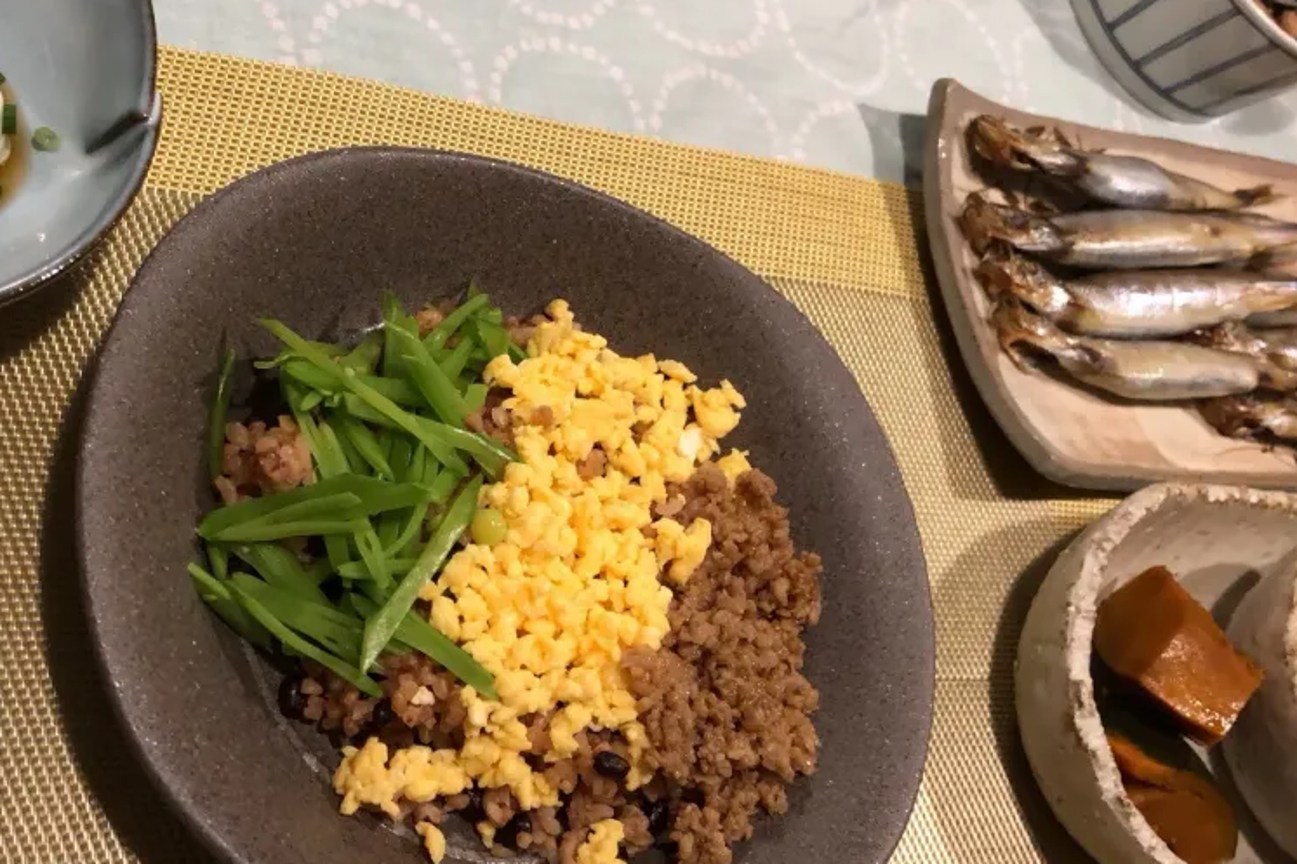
The span of the scrambled egg crumble at (564, 572) along its longest direction is 5 inches.
Looking at the grilled shishamo fish at (1148, 235) and the scrambled egg crumble at (564, 572), what sits nearer the lens is the scrambled egg crumble.
